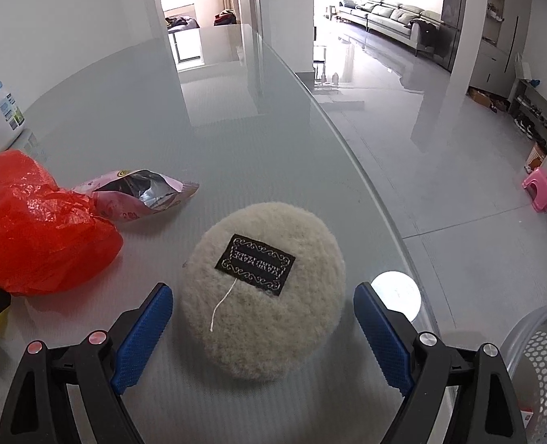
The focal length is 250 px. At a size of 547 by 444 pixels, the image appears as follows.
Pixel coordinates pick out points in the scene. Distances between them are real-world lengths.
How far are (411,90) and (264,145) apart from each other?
260.1 cm

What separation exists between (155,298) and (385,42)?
198.53 inches

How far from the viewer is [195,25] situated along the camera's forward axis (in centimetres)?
304.8

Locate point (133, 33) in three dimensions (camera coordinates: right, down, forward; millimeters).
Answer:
(-1049, -1461, 1257)

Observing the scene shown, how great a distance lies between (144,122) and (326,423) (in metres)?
0.31

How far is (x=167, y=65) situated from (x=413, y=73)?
124.61 inches

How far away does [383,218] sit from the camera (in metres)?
0.15

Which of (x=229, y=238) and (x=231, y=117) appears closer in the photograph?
(x=229, y=238)

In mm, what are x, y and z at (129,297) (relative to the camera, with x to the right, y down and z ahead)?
(-83, 44, 121)

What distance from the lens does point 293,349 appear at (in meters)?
0.07

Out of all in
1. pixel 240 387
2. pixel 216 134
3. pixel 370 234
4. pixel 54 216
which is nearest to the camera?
pixel 54 216

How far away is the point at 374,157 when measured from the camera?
1329 mm

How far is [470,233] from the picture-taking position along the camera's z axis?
1003 mm

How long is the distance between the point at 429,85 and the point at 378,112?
1.32 m

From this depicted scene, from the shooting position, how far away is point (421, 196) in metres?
1.15

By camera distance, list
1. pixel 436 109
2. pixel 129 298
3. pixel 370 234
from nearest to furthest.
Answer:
pixel 129 298, pixel 370 234, pixel 436 109

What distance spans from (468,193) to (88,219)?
1.67 meters

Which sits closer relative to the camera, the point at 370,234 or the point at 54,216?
the point at 54,216

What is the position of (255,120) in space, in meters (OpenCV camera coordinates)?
(-0.016, -0.095, 0.220)

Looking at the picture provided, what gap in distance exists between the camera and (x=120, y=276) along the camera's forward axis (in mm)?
129

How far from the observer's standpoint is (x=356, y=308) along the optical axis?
0.358 feet

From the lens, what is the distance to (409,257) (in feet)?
0.44

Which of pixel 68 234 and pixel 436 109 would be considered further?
pixel 436 109
